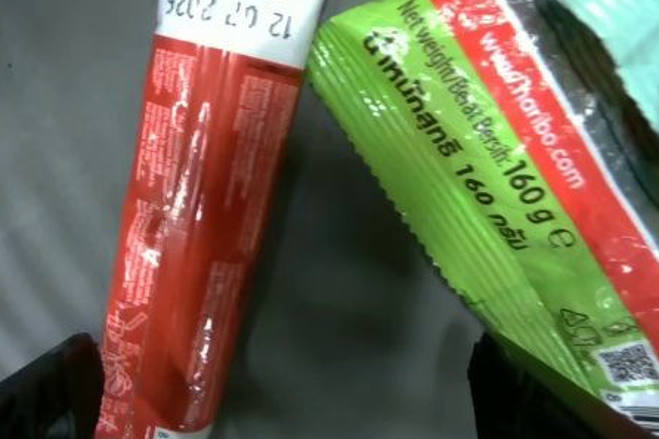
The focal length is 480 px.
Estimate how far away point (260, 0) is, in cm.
8.8
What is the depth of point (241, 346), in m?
0.11
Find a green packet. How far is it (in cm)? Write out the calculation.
Position in the image: (575, 266)
Opposite edges: (468, 302), (625, 165)
Apparent span = sqrt((625 - 468)^2 + (302 - 165)^2) = 208 px
Actual span ≈ 4.1 cm
Depth = focal length * actual span / apparent span = 480 * 4.1 / 208 = 9.5 cm
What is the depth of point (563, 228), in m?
0.09
